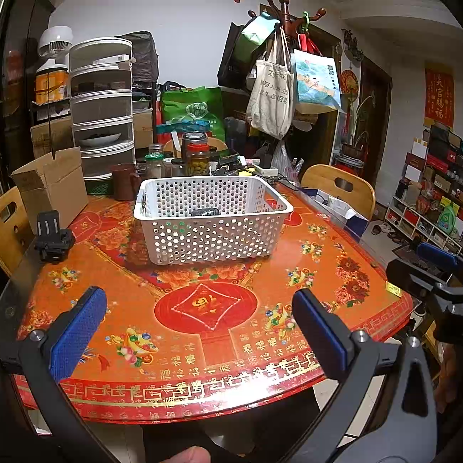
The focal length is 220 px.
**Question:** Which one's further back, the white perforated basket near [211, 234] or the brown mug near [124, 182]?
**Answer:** brown mug

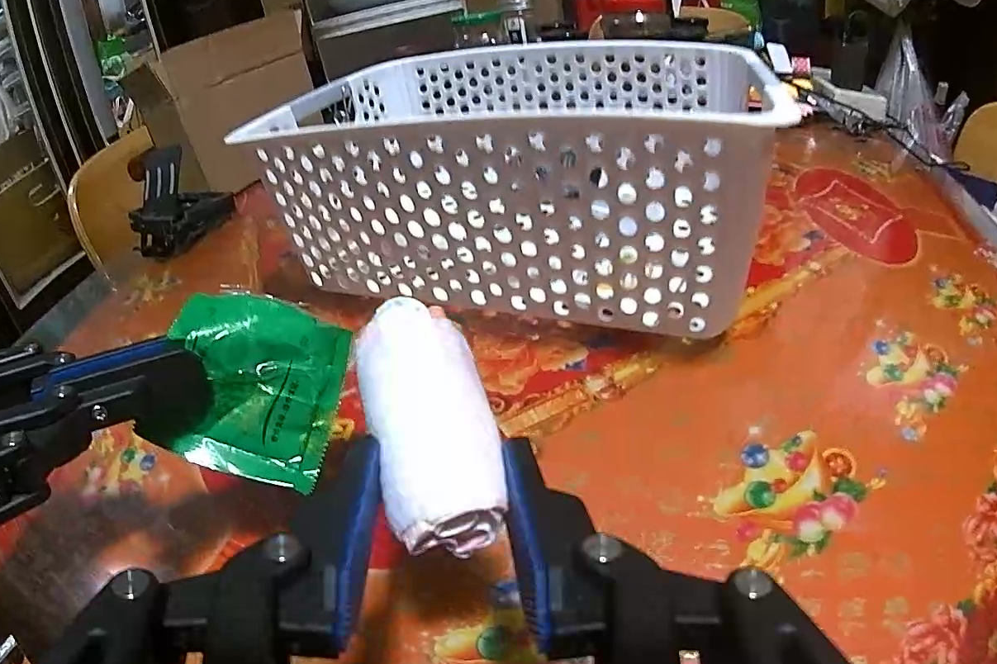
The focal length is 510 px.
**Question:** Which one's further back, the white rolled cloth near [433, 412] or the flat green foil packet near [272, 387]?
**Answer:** flat green foil packet

